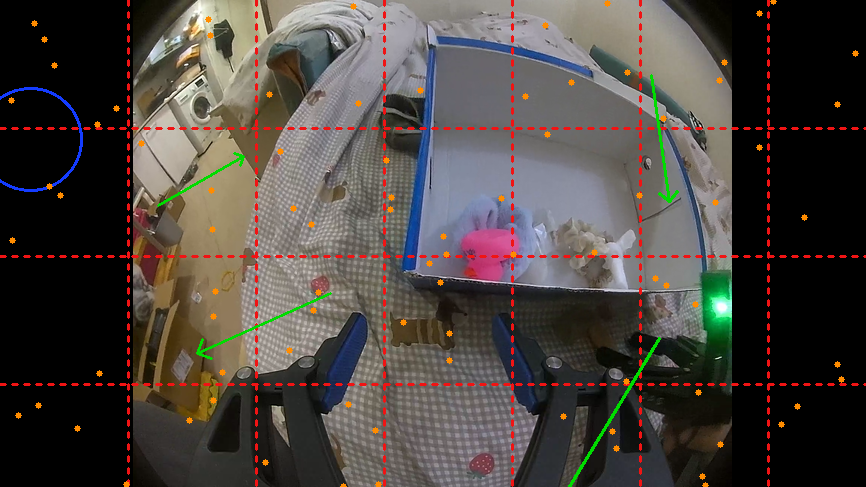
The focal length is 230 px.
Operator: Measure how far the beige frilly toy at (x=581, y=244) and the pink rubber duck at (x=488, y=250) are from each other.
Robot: ~124 millimetres
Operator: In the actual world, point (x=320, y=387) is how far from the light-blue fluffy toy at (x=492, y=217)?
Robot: ~188 millimetres
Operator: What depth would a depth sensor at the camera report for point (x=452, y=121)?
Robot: ~275 millimetres
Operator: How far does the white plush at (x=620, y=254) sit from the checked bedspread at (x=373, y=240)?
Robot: ~279 millimetres
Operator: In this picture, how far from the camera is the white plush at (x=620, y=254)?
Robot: ~192 millimetres
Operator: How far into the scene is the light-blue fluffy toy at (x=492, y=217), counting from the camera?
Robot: ~204 millimetres
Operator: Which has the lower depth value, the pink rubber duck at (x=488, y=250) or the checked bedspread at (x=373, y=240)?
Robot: The pink rubber duck
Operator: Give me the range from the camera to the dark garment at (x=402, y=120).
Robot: ~321 millimetres
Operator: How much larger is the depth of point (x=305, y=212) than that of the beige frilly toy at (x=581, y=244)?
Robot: ~55 millimetres
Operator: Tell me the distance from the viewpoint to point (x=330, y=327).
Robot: ~203 millimetres
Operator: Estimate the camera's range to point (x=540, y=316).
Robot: ~211 millimetres
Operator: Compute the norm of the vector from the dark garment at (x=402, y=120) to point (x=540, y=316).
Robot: ~337 millimetres
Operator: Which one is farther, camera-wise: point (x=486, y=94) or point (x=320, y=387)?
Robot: Point (x=486, y=94)
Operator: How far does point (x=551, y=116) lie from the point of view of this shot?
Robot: ~231 millimetres
